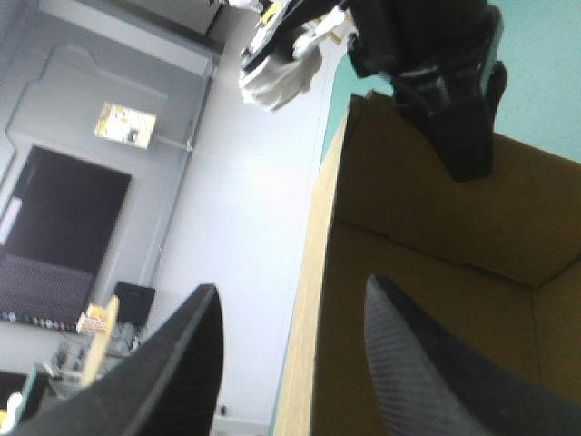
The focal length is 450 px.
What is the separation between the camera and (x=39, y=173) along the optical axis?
4.421m

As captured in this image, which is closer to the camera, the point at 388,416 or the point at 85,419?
the point at 85,419

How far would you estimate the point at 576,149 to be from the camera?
347mm

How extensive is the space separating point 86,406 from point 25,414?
1.658 metres

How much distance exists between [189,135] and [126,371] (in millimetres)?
5082

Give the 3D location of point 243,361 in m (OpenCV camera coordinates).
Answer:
(-0.235, 0.904, 2.461)

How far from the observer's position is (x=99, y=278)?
4.396 meters

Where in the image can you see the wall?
(399, 200)

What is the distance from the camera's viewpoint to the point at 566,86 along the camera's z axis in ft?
1.231

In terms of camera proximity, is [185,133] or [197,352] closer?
[197,352]

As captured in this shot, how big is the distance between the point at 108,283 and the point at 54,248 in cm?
59.3

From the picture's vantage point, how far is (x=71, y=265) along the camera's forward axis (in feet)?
14.113

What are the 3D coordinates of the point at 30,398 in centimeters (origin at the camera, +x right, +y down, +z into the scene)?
(-79.4, 62.9, 140.5)

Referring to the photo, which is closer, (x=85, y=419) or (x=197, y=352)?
(x=85, y=419)

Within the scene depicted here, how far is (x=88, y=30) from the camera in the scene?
473.0cm

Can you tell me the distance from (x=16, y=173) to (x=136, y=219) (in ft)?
3.827

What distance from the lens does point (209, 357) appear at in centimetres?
10.3

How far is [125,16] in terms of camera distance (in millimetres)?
4599
